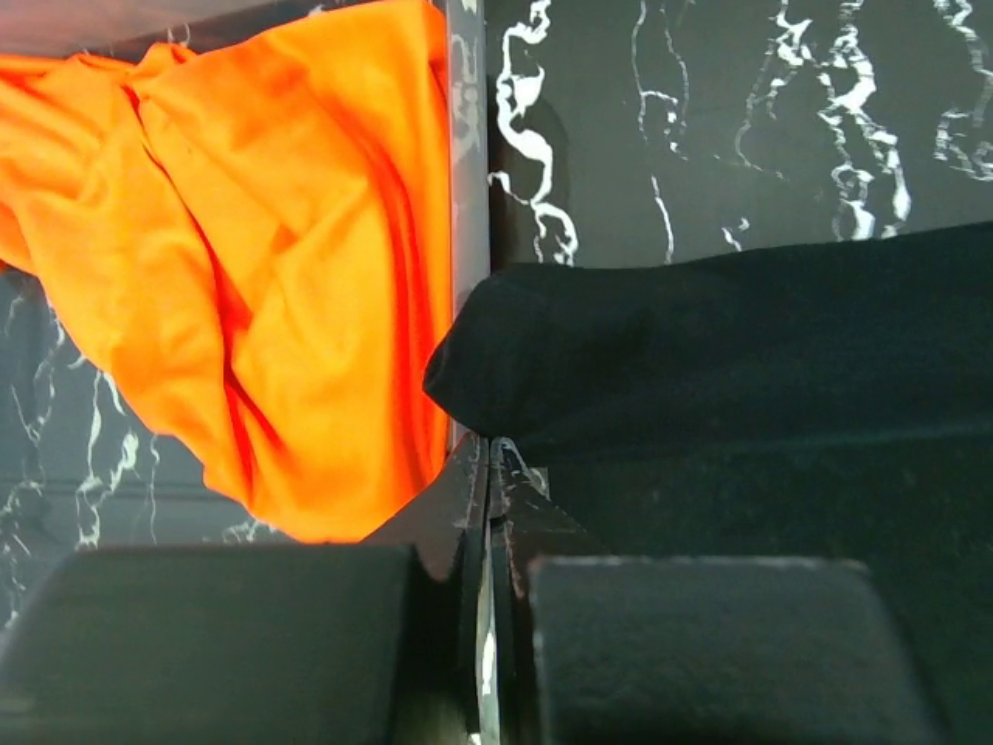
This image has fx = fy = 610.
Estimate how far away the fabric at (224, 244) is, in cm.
26.7
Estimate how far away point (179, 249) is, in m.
0.301
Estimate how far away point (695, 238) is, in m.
0.260
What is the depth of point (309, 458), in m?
0.266
